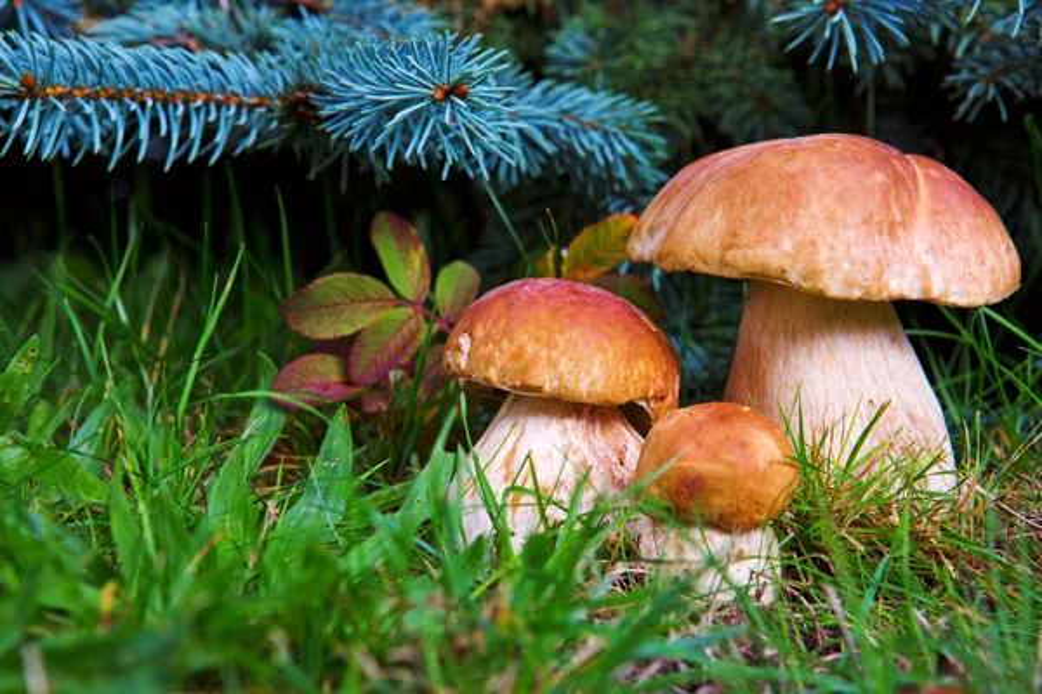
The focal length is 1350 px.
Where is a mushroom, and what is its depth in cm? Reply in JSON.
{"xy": [836, 281], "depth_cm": 44.5}
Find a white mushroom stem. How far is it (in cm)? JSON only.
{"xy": [839, 377], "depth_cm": 50.1}
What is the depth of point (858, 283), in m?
0.445
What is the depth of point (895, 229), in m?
0.450
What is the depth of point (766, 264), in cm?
44.6
